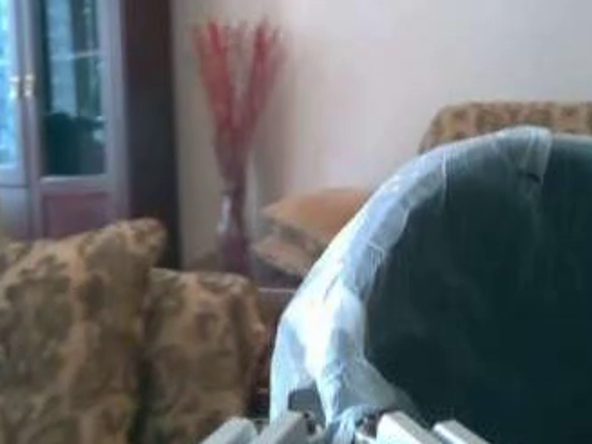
depth of the point at (542, 82)
Options: 2227 mm | 1355 mm | 3661 mm
=> 2227 mm
Ranking the point at (504, 236) and the point at (368, 428) by distance from the camera, which comes out farther?
Options: the point at (368, 428) | the point at (504, 236)
=> the point at (504, 236)
Going by depth from the camera, is the point at (353, 361) the nearer one relative to the point at (22, 245)?
Options: Yes | No
=> Yes
Which object, the point at (482, 162) or the point at (209, 231), has more distance to the camera?
Options: the point at (482, 162) | the point at (209, 231)
=> the point at (209, 231)
